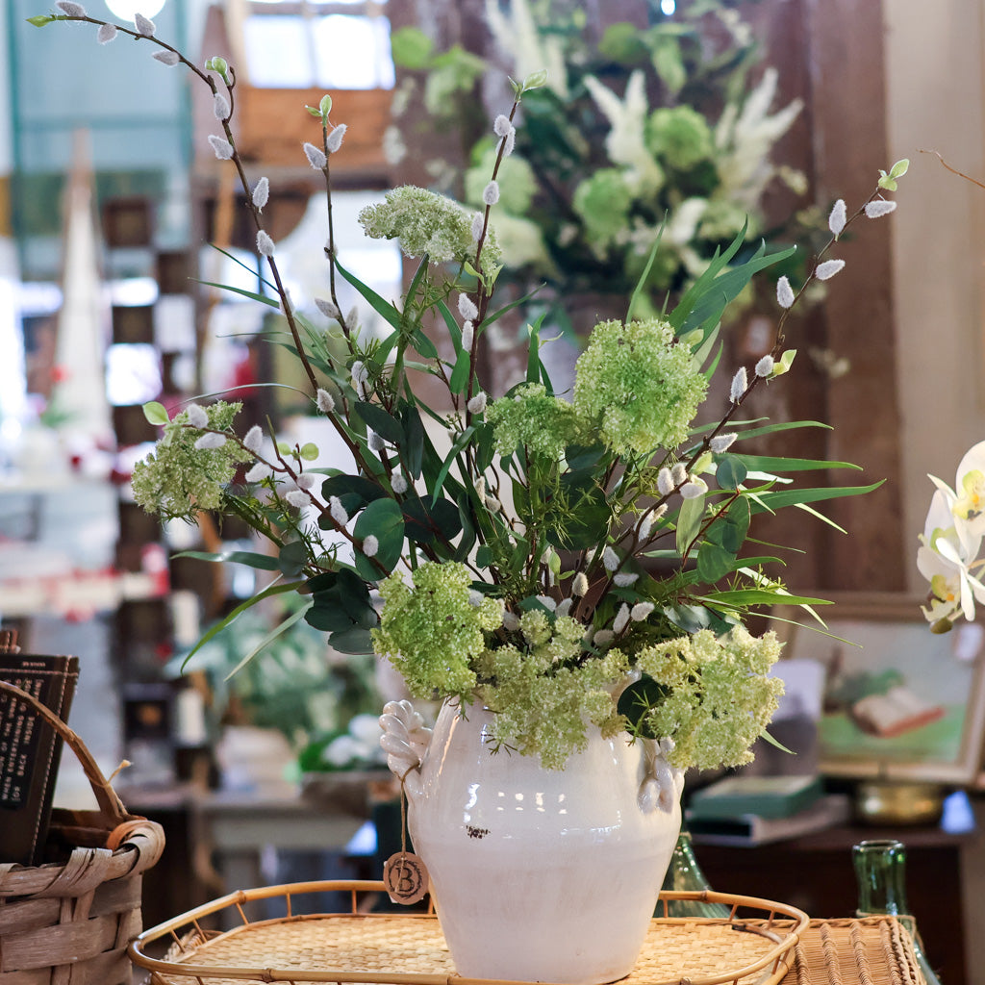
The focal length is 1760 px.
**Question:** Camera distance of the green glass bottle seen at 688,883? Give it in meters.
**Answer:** It's 1.750 m away.

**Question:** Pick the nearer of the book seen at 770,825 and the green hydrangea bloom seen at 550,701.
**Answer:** Looks like the green hydrangea bloom.

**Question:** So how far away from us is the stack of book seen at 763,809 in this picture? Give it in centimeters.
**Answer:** About 236.5 cm from the camera.

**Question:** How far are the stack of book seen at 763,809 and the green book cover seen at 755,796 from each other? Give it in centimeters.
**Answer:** The distance is about 2.1 cm.

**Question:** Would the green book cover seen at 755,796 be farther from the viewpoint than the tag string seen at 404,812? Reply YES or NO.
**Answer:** YES

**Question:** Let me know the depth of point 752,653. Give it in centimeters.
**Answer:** Depth: 145.0 cm.

